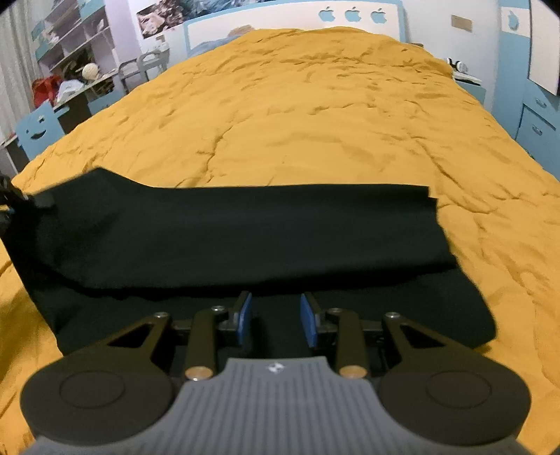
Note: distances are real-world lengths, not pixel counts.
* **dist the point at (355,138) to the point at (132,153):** 46.7 cm
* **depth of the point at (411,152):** 33.8 cm
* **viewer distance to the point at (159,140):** 53.3 cm
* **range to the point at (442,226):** 23.4 cm
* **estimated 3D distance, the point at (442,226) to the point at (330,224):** 12.6 cm
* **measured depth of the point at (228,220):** 21.7 cm
